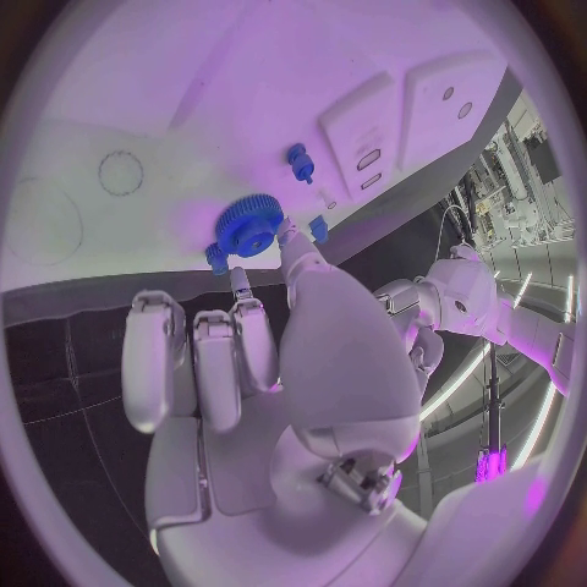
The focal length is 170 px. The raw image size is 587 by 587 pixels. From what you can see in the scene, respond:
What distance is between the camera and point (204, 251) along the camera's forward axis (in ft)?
0.47

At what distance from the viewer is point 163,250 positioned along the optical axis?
10.8cm

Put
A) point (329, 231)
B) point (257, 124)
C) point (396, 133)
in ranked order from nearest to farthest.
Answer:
point (257, 124) < point (396, 133) < point (329, 231)

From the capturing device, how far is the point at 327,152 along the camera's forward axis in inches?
4.11

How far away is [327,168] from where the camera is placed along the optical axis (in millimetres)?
121

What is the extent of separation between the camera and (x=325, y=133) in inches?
3.39

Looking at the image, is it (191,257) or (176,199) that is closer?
(176,199)

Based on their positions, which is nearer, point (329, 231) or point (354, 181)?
point (354, 181)

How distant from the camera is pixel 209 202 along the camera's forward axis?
0.10m

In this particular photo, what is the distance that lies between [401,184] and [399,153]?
0.297 ft

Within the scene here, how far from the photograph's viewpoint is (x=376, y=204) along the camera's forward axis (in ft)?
0.77

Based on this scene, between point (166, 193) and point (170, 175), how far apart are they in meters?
0.01

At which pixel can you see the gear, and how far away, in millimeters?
(250,225), 118 millimeters

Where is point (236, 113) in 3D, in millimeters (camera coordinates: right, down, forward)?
(-23, -66, 56)

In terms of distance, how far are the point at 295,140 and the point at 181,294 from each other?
0.655 feet

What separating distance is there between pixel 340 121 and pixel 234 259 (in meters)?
0.16

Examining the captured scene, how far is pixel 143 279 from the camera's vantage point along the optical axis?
0.400 feet

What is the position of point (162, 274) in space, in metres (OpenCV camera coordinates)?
(-0.124, -0.015, 0.134)
